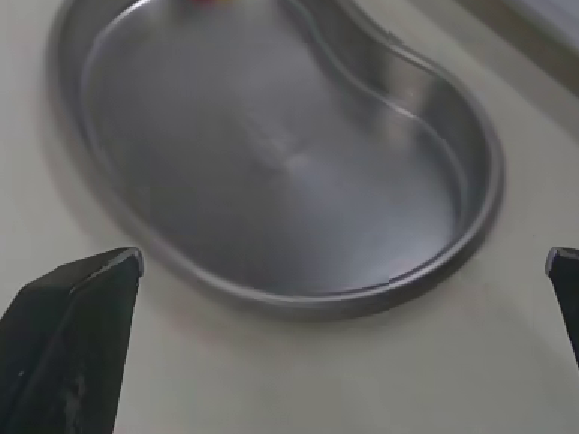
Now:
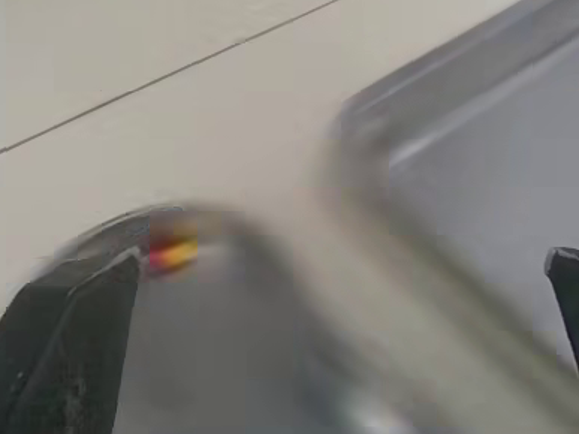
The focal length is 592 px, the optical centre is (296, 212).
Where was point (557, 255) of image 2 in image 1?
on the gripper
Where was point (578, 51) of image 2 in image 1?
out of view
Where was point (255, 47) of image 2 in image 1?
out of view
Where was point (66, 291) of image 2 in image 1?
on the gripper
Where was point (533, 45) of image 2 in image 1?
out of view
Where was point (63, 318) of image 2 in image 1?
on the gripper
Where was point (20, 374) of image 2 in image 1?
on the gripper
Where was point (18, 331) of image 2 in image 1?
on the gripper
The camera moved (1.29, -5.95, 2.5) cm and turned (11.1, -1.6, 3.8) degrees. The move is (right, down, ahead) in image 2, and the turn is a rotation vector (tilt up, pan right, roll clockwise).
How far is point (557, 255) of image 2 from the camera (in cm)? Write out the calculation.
Match in image 1: it moves with the camera, so can't triangulate
Depth: about 10.0 cm
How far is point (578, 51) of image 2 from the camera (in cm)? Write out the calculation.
Match in image 1: out of view, so can't triangulate
Depth: about 32.1 cm
